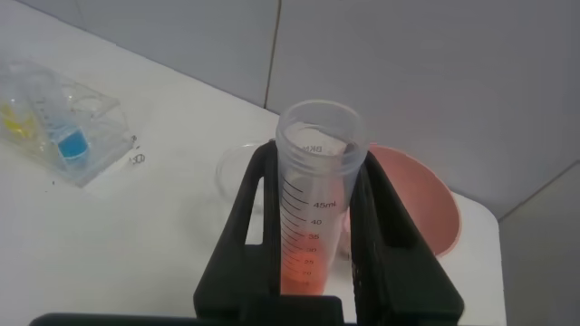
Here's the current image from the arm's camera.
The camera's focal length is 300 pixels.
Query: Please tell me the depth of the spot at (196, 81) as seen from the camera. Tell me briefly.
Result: Maybe 0.511 meters.
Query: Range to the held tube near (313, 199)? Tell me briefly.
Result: Maybe 0.110 meters.
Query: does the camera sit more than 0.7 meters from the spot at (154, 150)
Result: No
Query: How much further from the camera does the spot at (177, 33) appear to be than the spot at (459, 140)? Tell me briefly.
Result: Roughly 0.085 meters farther from the camera.
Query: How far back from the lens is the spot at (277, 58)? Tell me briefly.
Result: Approximately 0.422 meters.
